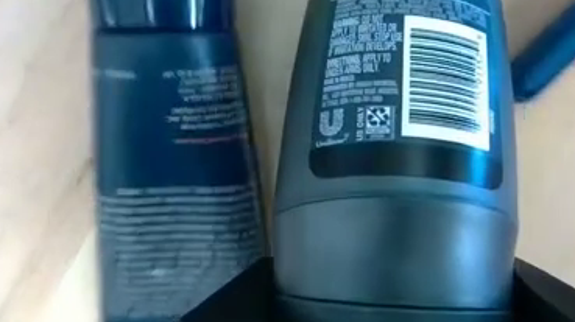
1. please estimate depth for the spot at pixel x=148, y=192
4.2 inches.
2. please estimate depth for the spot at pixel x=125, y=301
4.3 inches.
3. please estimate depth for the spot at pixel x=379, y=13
3.3 inches.
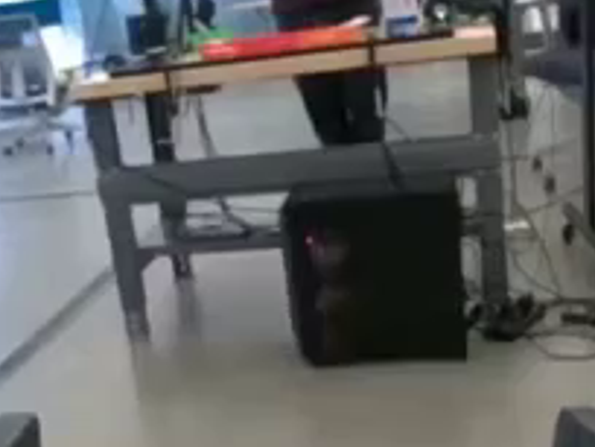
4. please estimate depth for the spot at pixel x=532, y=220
123.6 inches.
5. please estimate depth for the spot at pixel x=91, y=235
141.2 inches.
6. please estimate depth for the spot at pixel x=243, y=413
85.1 inches.
